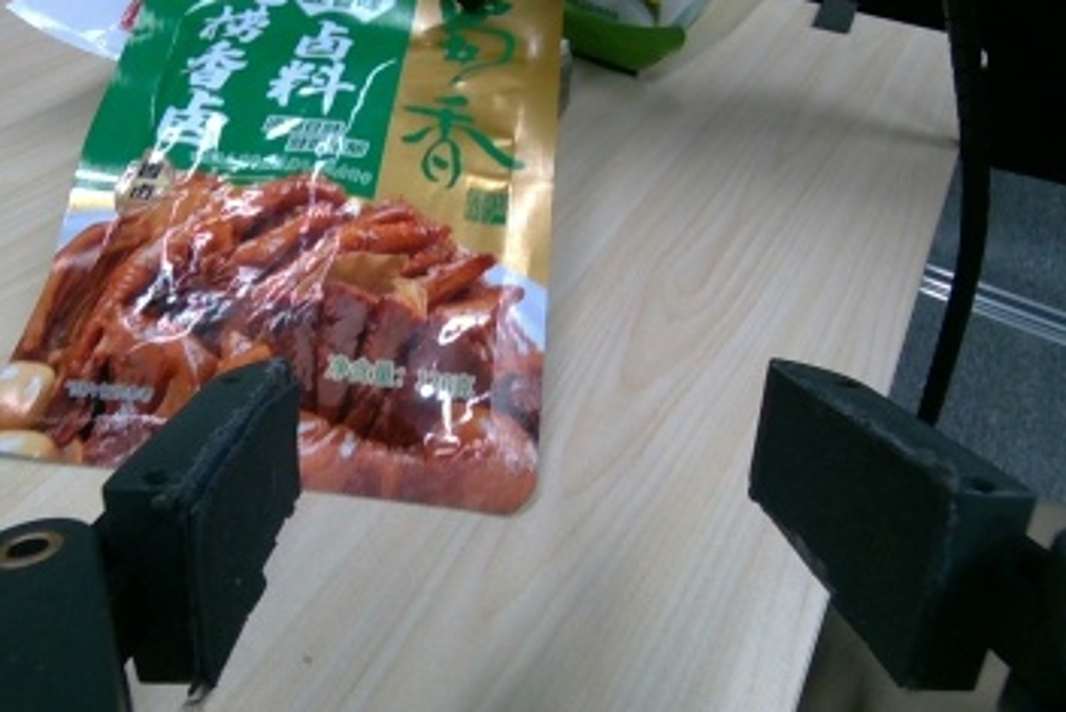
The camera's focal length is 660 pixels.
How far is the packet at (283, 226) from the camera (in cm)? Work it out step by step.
True size ≈ 15.4 cm
Opposite edges: (70, 201), (546, 258)
Size in the image = √((546 - 70)² + (258 - 201)²) = 479 px
Depth = focal length · true size / size in the image = 660 · 15.4 / 479 = 21.2 cm
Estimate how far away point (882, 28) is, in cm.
38.7
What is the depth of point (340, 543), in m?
0.172
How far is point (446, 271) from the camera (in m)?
0.203
